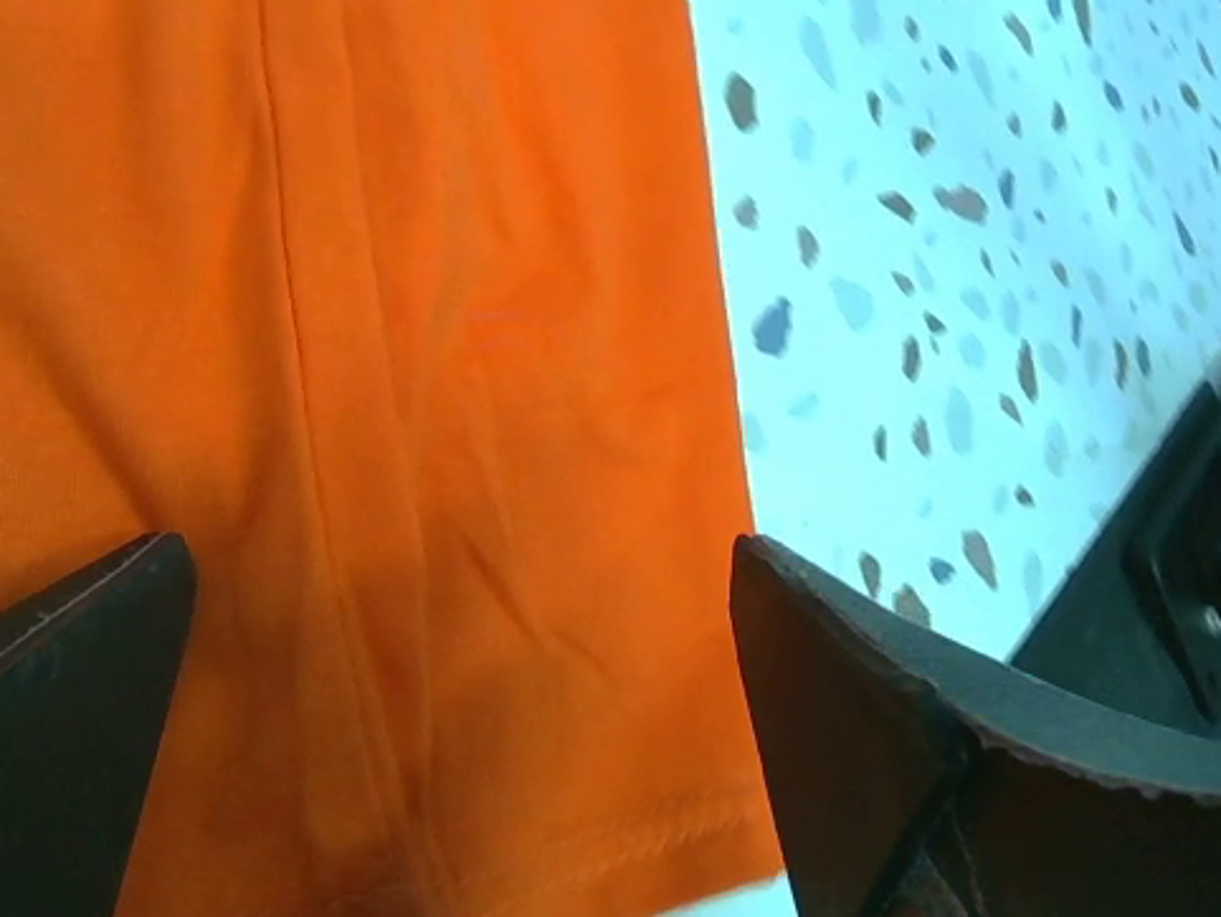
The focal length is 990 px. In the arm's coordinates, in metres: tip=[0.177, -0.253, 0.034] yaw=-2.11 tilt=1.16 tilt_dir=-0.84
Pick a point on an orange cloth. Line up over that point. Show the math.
Orange cloth: pixel (198, 160)
Going straight down, the gripper lands at: (382, 568)
Offset right in the image ~ -0.036 m
Offset up in the image ~ 0.065 m
Image right, in the arm's axes = (cos(yaw), sin(yaw)) = (cos(-2.11), sin(-2.11)) = (-0.513, -0.858)
Image up, in the arm's axes = (-sin(yaw), cos(yaw)) = (0.858, -0.513)
Move = offset right * image right + offset up * image up = -0.036 * (-0.513, -0.858) + 0.065 * (0.858, -0.513) = (0.074, -0.002) m
Target = tip + move = (0.177, -0.253) + (0.074, -0.002) = (0.251, -0.255) m
Length of the move = sqrt(0.074**2 + (-0.002)**2) = 0.074 m
Lined up before moving (within 0.02 m)? 0.074 >= 0.02, so no
